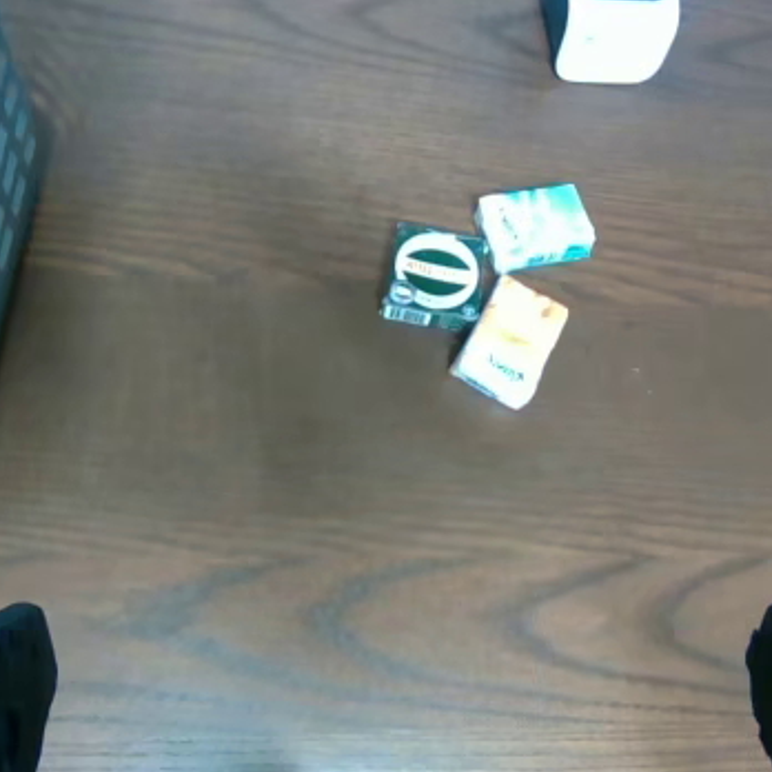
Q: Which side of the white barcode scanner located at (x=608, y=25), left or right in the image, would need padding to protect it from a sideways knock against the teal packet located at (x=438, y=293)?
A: Left
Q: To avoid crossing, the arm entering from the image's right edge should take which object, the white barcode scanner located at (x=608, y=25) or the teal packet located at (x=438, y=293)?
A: The white barcode scanner
